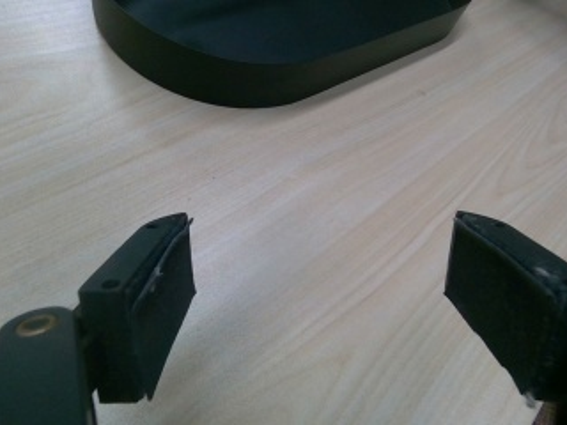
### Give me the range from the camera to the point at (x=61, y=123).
I'd estimate 16.8 centimetres.

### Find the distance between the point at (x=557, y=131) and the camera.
Somewhere near 27.3 centimetres.

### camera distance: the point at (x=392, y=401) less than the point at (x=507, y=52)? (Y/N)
Y.

